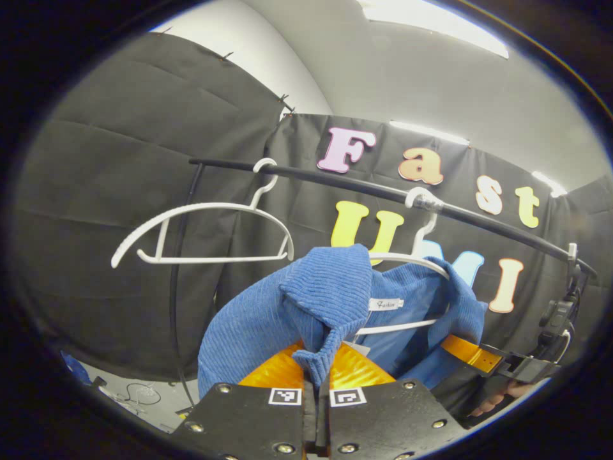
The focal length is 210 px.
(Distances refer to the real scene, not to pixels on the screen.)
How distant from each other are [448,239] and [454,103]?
2251mm

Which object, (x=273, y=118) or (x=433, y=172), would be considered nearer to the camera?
(x=433, y=172)

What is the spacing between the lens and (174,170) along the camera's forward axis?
2.361 feet

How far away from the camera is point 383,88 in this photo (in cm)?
185.2

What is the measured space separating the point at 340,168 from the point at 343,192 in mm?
165

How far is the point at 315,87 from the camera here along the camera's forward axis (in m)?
2.070

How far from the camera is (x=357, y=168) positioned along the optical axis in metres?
1.025

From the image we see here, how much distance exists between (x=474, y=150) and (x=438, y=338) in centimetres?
124.4

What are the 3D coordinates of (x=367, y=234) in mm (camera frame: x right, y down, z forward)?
(288, 25, 929)

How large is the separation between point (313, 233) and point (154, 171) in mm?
817

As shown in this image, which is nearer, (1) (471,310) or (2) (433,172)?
(1) (471,310)

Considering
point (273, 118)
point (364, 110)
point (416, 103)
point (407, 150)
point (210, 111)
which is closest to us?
point (210, 111)

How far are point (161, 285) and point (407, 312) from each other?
93.9cm

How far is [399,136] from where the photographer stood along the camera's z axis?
99.4 cm

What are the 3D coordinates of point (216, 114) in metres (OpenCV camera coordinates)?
(-0.480, -0.683, 0.824)

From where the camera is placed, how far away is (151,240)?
0.670 m

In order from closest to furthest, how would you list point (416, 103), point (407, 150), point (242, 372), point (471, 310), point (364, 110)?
point (242, 372) < point (471, 310) < point (407, 150) < point (416, 103) < point (364, 110)

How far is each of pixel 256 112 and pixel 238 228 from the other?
2.672ft

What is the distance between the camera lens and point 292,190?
105.5cm

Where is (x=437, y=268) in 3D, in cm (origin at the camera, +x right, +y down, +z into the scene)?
(17.7, 5.9, 23.0)

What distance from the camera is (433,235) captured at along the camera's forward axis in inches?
31.84

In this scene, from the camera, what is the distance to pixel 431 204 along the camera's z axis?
0.212 m

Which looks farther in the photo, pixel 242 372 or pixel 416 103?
pixel 416 103
